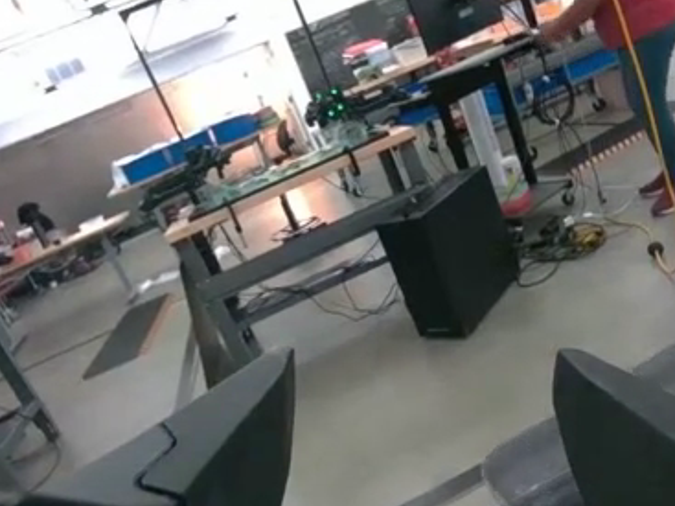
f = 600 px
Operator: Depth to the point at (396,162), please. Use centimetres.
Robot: 323.6 cm.
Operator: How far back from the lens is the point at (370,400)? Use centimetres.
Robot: 233.2 cm.
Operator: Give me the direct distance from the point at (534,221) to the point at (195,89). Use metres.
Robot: 2.801 m.
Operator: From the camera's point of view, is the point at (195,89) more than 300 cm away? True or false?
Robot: True.
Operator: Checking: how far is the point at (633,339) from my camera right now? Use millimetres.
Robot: 1990 mm.
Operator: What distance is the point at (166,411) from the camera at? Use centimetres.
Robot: 296.1 cm.
